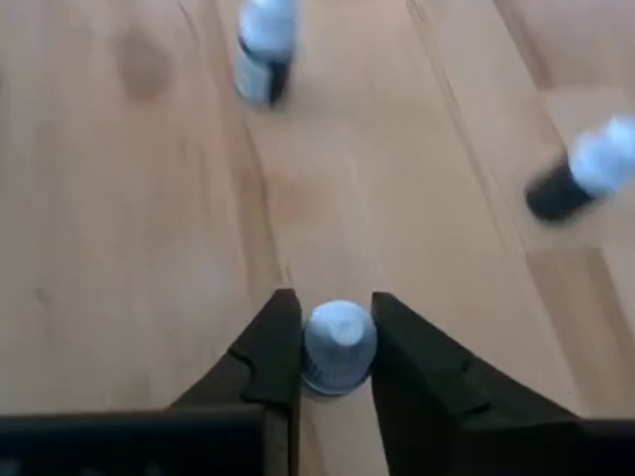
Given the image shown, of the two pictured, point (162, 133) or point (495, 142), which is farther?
point (495, 142)

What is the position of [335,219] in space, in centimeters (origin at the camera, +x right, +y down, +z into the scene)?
(0.6, -0.6, 16.3)

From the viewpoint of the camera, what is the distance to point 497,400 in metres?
0.063

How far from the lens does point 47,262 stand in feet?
0.456

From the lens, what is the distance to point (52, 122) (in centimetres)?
15.8

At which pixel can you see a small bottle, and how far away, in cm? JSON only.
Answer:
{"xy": [337, 347], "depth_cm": 8.8}

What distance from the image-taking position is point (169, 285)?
14.3 cm

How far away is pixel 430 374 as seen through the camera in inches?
2.78

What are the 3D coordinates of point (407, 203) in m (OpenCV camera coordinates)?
(0.031, -0.012, 0.171)

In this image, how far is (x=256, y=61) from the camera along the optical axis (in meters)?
0.155

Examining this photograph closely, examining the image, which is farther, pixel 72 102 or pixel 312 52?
pixel 312 52

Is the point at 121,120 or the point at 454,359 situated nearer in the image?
the point at 454,359

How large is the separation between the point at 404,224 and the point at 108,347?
0.324 feet

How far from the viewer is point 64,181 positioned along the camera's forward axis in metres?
0.150

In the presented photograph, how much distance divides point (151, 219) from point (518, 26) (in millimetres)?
183

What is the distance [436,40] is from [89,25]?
0.138 m

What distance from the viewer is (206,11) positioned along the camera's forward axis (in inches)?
7.54

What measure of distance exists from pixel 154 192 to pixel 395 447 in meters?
0.108
